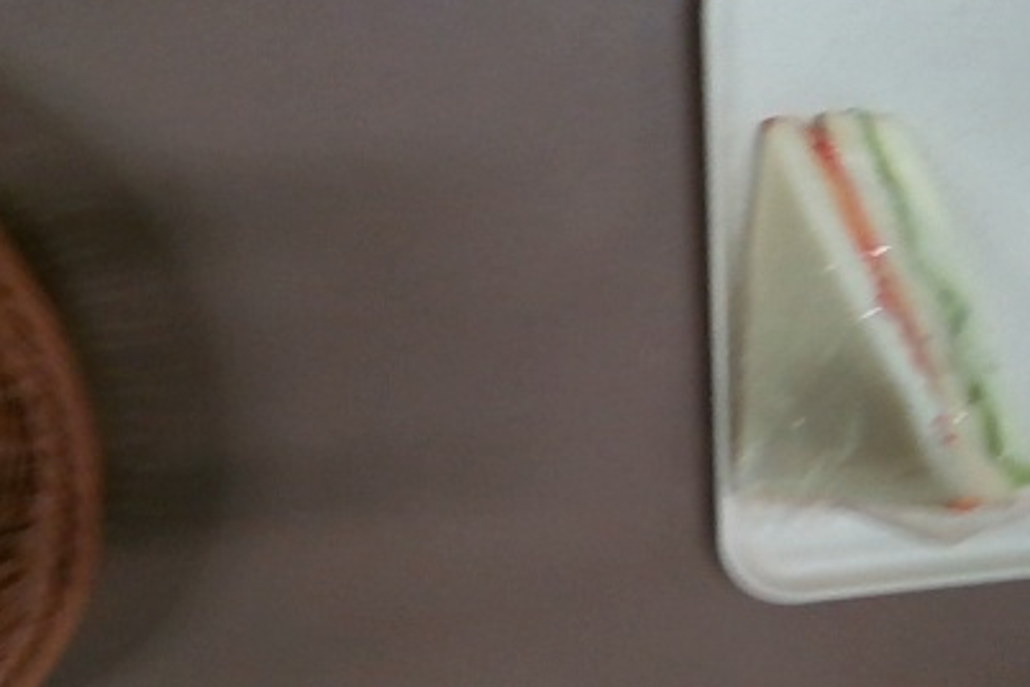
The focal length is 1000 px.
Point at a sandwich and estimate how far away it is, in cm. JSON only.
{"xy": [869, 355], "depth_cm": 36.0}
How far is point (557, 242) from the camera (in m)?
0.38
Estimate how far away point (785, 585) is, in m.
0.42
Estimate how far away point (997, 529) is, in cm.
41.5
